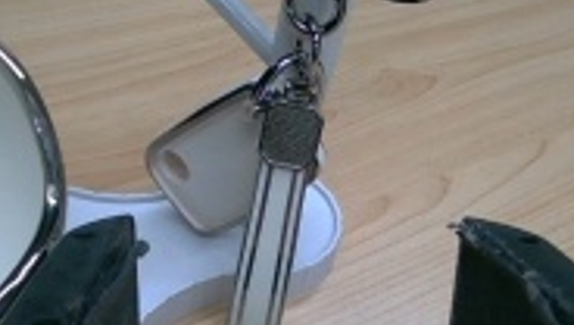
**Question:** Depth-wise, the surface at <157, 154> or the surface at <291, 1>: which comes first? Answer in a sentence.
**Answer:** In this photo, of the surface at <157, 154> and the surface at <291, 1>, the one closer to the camera is the surface at <291, 1>.

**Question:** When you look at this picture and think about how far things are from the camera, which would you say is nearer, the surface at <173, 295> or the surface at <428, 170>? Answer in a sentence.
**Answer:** Of the surface at <173, 295> and the surface at <428, 170>, the camera is closer to the surface at <173, 295>.

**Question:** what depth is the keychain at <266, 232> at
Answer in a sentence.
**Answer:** Along the camera's viewing axis, the keychain at <266, 232> is 201 mm out.

